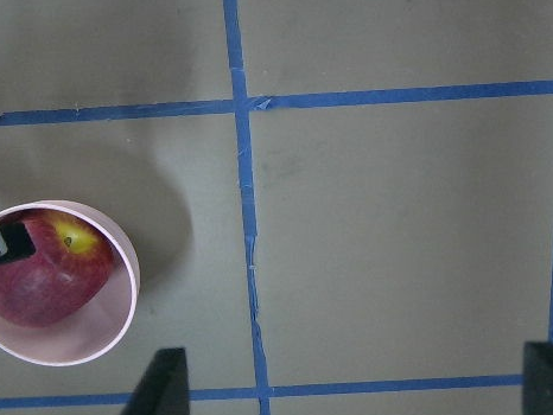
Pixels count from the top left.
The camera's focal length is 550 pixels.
Tell the distance of the fingers tips to the apple. I need it in mm. A rough figure will do. Reply in plain English.
It's 287 millimeters.
